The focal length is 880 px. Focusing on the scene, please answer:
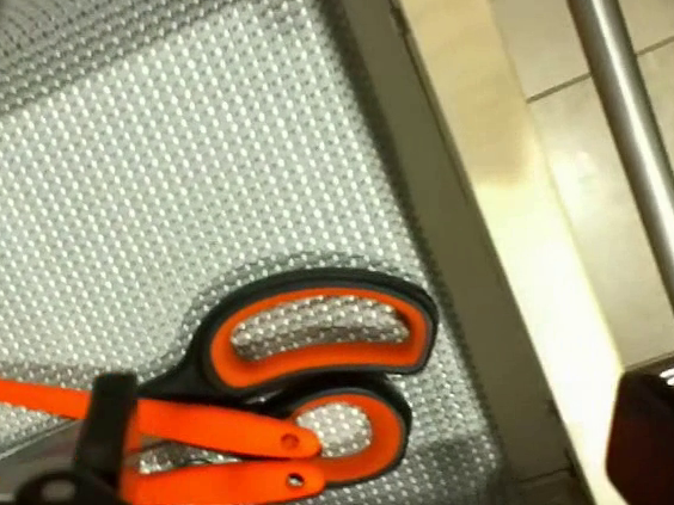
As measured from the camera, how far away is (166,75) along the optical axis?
310mm

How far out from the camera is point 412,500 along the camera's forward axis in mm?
348

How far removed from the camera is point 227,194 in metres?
0.32

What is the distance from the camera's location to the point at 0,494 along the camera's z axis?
1.128ft

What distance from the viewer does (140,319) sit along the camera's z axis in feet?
1.09

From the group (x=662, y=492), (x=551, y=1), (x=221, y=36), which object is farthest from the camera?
(x=551, y=1)

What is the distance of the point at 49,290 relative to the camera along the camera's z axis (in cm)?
33.1

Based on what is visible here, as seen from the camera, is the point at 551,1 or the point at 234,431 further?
the point at 551,1

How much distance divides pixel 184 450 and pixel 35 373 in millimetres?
69

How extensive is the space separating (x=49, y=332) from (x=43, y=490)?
23.9 centimetres

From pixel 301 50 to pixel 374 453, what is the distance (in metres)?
0.15

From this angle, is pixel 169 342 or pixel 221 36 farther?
pixel 169 342

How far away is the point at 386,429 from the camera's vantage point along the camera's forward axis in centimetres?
32.7

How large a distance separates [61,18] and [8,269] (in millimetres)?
98

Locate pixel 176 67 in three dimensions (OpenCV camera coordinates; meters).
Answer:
(-0.057, -0.065, 0.309)

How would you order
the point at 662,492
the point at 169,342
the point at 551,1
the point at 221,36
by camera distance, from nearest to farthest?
the point at 662,492 → the point at 221,36 → the point at 169,342 → the point at 551,1

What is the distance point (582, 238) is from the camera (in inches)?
41.69

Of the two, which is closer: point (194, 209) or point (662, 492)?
point (662, 492)

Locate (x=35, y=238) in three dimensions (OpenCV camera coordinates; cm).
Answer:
(-11.6, -0.6, 32.5)

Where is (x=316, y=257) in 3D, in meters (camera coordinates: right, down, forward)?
(-0.008, 0.002, 0.327)

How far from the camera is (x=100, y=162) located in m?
0.32

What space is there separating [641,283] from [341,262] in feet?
2.69

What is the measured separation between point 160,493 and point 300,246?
11.0 cm
